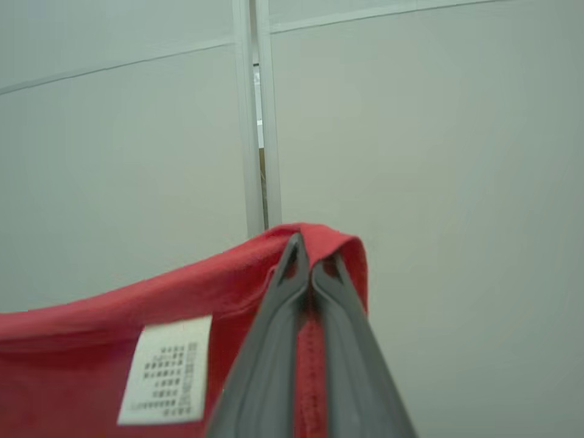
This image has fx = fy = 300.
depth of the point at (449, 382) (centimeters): 58.6
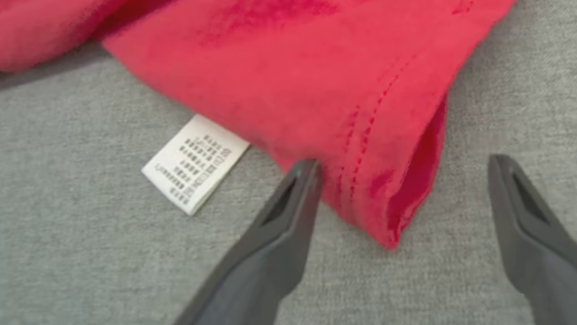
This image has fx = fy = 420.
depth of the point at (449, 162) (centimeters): 10.7
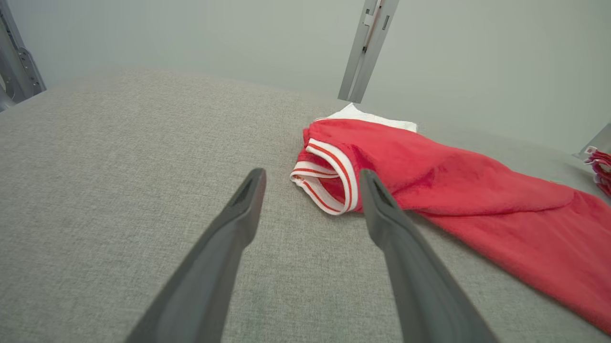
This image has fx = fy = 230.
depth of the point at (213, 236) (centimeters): 7.0
